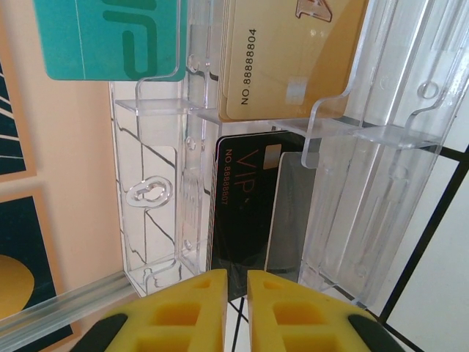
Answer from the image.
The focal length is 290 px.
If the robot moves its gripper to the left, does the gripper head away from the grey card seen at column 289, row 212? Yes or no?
Yes

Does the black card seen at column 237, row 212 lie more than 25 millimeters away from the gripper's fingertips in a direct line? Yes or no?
Yes

